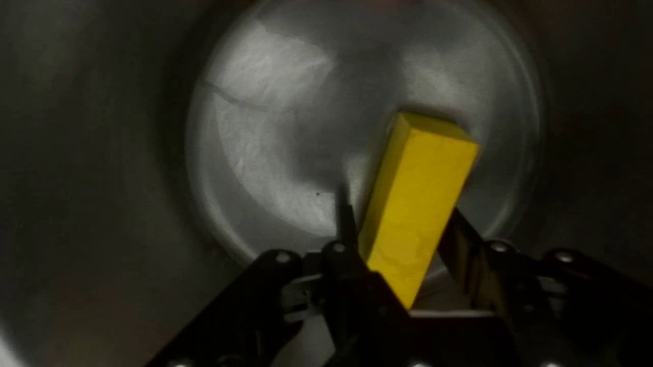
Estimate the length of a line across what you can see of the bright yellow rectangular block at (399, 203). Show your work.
Real size ≈ 3.4 cm
Edge pixels: (371, 191), (447, 224)
Size in the image = √((447 − 371)² + (224 − 191)²) = 83 px
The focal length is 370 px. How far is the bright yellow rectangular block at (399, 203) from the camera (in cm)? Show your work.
Depth = focal length × real size / size in the image = 370 × 3.4 / 83 = 15.2 cm
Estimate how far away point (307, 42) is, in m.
0.145
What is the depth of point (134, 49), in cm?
11.6
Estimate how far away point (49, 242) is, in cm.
10.7
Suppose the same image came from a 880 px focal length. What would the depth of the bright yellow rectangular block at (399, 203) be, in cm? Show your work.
Depth = focal length × real size / size in the image = 880 × 3.4 / 83 = 36.0 cm
